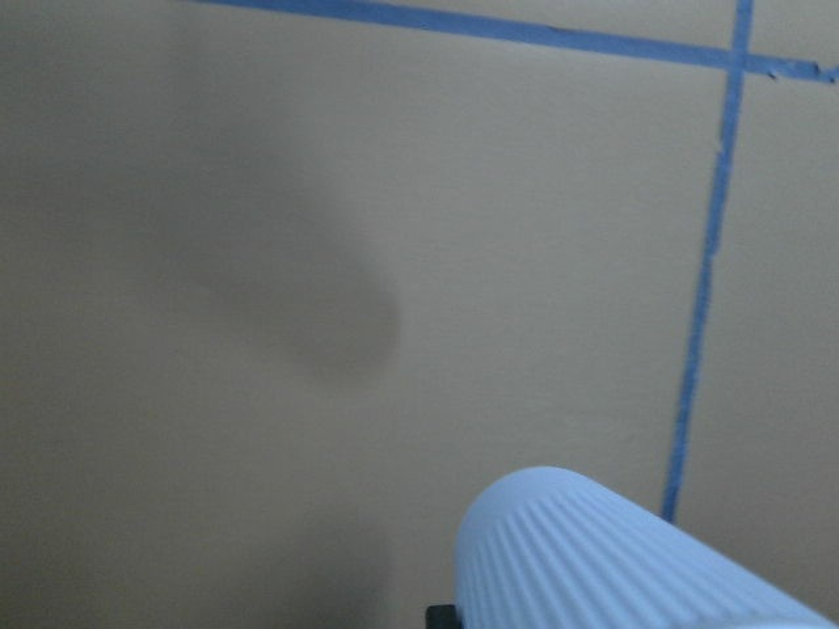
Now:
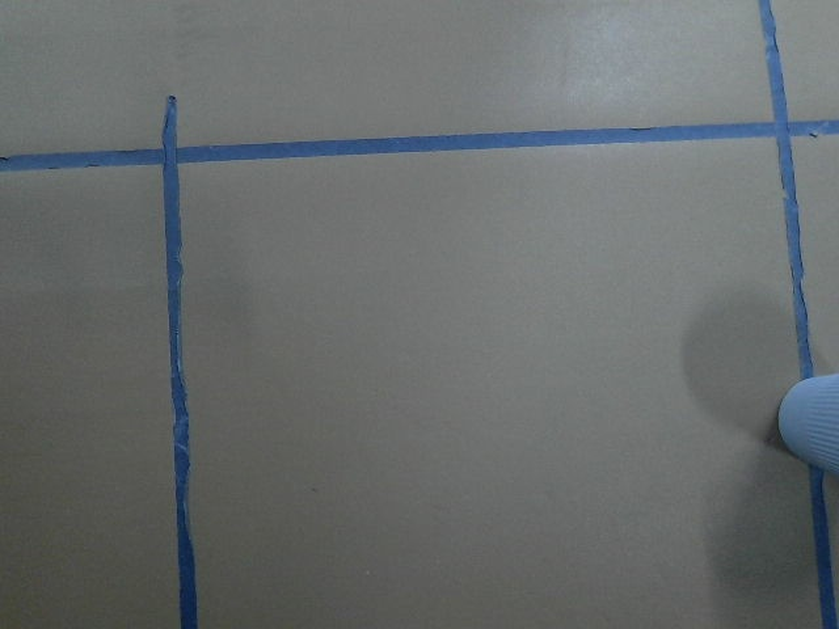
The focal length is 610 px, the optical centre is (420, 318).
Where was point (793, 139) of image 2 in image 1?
[747, 77]
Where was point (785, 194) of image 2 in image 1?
[720, 147]
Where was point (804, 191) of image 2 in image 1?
[743, 148]
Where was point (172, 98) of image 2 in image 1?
out of view
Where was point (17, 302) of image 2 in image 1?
out of view
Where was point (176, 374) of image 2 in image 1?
out of view
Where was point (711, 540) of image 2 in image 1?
hidden
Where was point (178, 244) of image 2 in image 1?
out of view
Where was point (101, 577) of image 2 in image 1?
out of view
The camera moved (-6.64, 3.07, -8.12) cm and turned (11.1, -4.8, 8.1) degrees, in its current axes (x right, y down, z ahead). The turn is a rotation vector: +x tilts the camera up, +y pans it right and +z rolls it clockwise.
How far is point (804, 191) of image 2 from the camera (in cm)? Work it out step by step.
Same point in image 1: (743, 148)
Lens distortion: small
Without the rotation = (743, 148) rotated by (-11.1, 4.8, -8.1) degrees = (776, 218)
Disparity in x = 776 - 804 = -28 px
Pixels from centre = 776 - 420 = 356 px
Depth = (focal length * move right - pixels from centre * move ahead) / disparity = (610 * (-6.64) - 356 * (-8.12)) / (-28) = (-4050.4 - (-2890.72)) / (-28) = -1159.68 / (-28) = 41.4 cm
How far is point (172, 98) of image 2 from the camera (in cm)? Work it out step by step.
Same point in image 1: out of view, so can't triangulate
Estimated depth: about 38.6 cm
